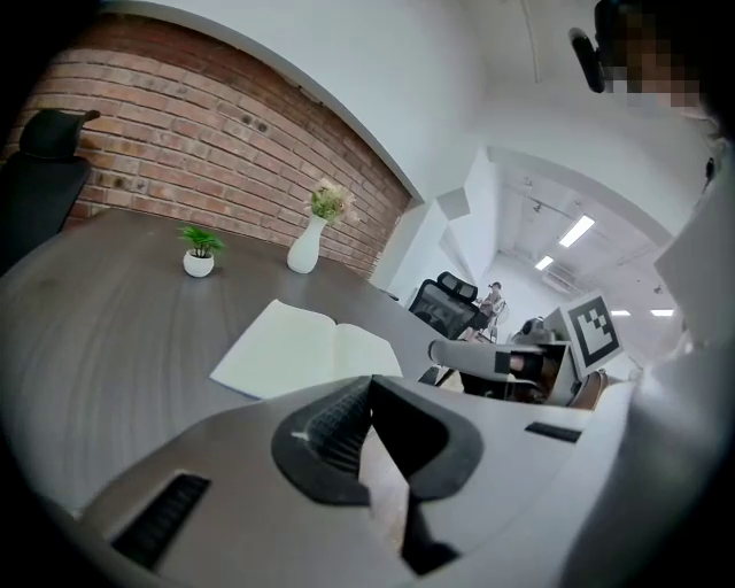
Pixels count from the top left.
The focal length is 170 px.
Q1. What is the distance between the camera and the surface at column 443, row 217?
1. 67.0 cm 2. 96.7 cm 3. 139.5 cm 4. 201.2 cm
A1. 3

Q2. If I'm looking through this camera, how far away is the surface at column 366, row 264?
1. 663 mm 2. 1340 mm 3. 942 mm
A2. 2

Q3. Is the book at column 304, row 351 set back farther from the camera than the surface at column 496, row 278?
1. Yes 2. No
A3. 2

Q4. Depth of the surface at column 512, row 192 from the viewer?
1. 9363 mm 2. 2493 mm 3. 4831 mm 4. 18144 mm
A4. 2

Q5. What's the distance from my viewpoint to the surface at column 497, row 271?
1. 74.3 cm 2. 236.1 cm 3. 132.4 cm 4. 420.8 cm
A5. 4

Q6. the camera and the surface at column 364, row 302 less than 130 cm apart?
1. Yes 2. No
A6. 1

